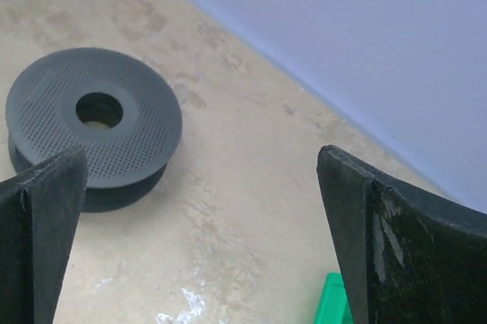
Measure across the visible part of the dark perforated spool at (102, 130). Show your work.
Actual span: about 19.5 cm
Edge pixels: (17, 79), (164, 167)
Apparent span = sqrt((164 - 17)^2 + (167 - 79)^2) = 171 px
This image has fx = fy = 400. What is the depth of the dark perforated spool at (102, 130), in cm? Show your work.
Depth = focal length * actual span / apparent span = 400 * 19.5 / 171 = 45.6 cm
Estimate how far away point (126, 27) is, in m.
0.66
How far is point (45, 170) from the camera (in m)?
0.11
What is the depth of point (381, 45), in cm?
63.6
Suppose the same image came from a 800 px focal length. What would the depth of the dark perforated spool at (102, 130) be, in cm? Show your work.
Depth = focal length * actual span / apparent span = 800 * 19.5 / 171 = 91.2 cm
